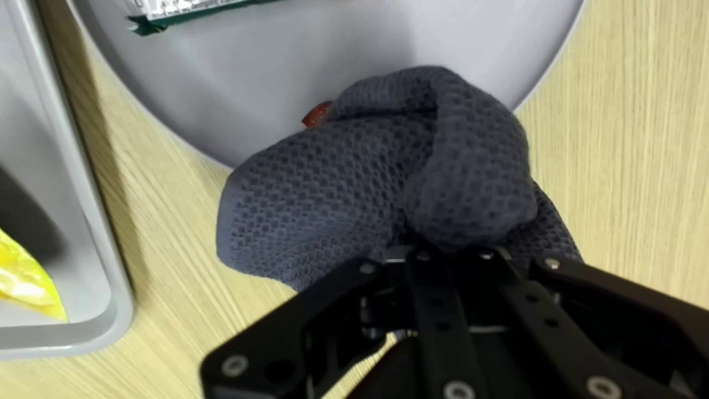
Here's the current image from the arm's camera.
Range to the dark grey waffle-weave cloth at [332, 183]?
14.5 cm
Between the point at [129, 31] and the point at [502, 343], what's closest to the camera?
The point at [502, 343]
Depth comparison between the point at [138, 226] and the point at [361, 75]: which is farther?
The point at [138, 226]
Please compute the straight-line distance between the point at [129, 31] and the dark grey waffle-weave cloth at [332, 183].
15.1 cm
